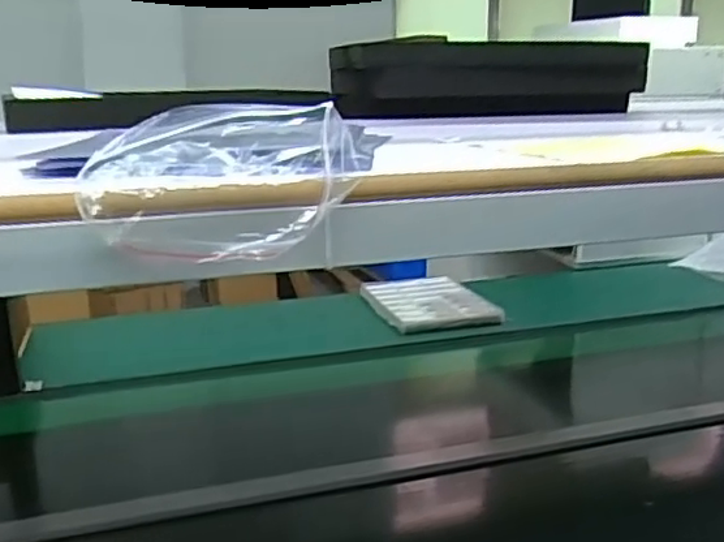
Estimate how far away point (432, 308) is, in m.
1.728
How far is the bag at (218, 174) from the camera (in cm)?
45.1
